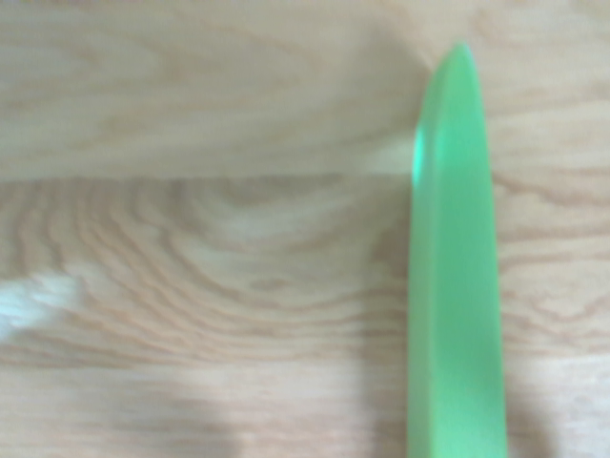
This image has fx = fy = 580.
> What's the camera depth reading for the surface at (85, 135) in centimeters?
16.2cm
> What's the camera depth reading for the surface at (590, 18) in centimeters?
16.8cm
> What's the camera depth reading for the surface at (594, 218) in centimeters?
16.2cm
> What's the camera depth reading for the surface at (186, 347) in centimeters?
15.7cm
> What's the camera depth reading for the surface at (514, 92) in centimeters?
16.5cm
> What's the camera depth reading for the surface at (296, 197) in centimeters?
16.1cm
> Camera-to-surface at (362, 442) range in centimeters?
15.5cm
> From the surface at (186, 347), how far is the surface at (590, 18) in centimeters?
14.7cm
